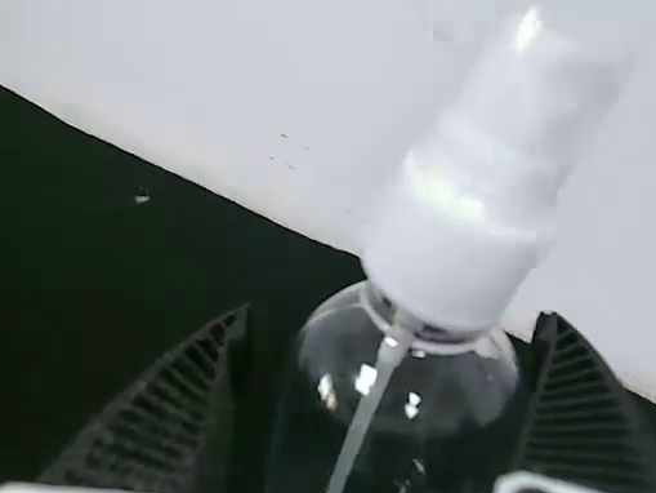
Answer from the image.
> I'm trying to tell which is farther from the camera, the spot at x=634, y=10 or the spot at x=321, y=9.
the spot at x=321, y=9
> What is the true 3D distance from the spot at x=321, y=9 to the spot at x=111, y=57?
14.3 cm
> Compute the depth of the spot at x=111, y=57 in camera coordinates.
33.3 cm
